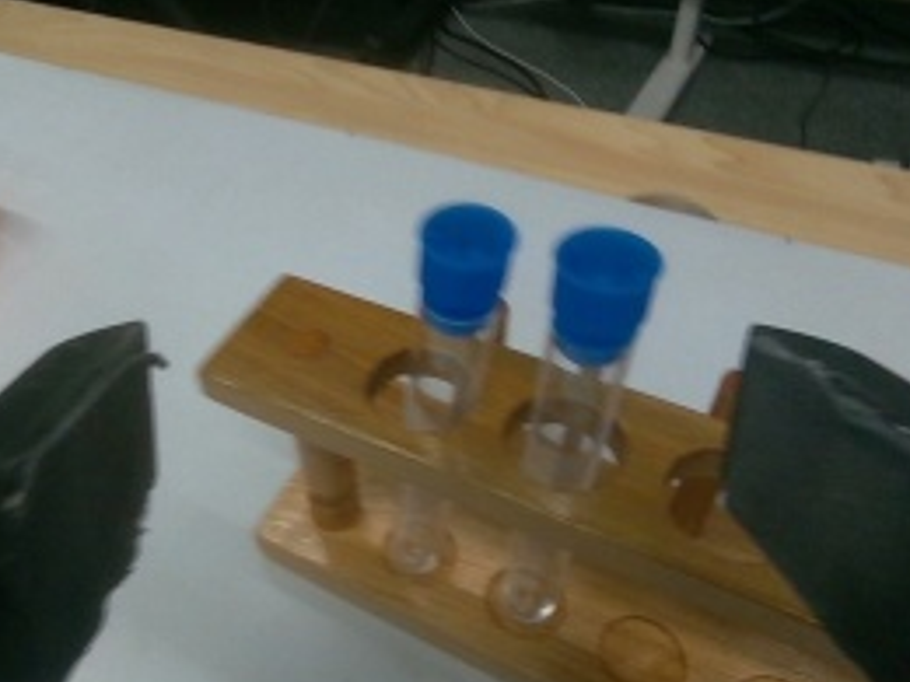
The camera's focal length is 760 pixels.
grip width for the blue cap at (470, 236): 1.4 cm
